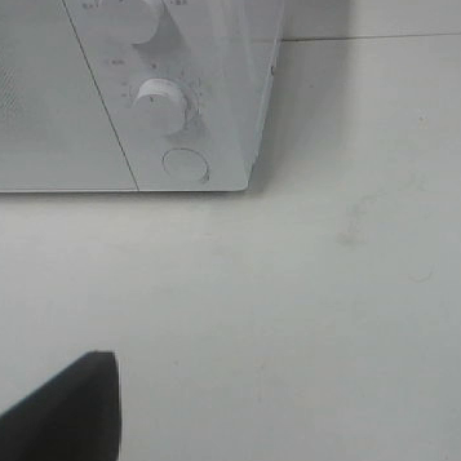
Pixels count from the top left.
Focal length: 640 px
How far is the round button seen at 184,163 located from the knob seen at 132,8? A rough figure will do.
Answer: approx. 142 millimetres
Could a parallel gripper set to 60 millimetres close around the round button seen at 184,163? Write 1 for yes and 0 for no.
Answer: 1
Camera-wise, the knob seen at 132,8 or the round button seen at 184,163, which is closer?
Answer: the knob
